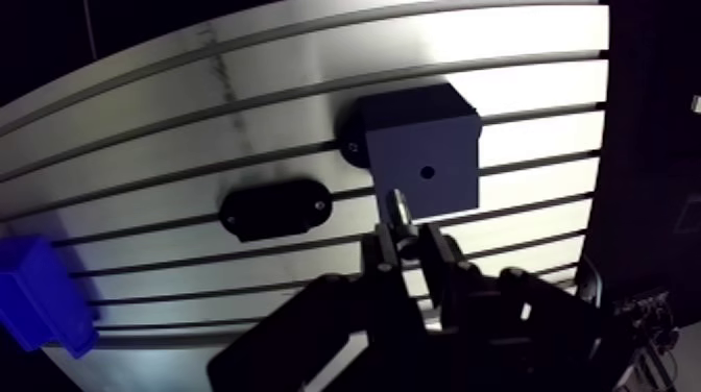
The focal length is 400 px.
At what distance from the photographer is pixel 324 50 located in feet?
0.939

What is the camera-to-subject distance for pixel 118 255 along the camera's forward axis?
39.8cm

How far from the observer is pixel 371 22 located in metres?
0.274

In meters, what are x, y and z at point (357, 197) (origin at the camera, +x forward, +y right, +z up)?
(0.360, 0.020, 0.002)

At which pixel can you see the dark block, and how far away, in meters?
(422, 146), 0.254 meters

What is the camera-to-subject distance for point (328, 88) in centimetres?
31.0

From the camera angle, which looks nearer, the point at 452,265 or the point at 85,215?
the point at 452,265

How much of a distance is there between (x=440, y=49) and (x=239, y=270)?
28.9 centimetres

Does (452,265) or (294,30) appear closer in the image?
(452,265)

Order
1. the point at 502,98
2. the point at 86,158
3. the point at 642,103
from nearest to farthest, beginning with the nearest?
the point at 502,98, the point at 86,158, the point at 642,103

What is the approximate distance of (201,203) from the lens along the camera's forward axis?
1.186ft

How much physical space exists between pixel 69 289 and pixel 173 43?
0.341 meters

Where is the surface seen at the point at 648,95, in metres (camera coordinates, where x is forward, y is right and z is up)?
(1.229, 1.283, 0.430)

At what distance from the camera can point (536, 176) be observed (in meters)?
0.347

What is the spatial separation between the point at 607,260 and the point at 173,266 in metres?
2.054

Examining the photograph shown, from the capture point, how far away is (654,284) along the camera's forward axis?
1835mm

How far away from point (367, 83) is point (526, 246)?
0.813 feet

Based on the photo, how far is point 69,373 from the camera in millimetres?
532
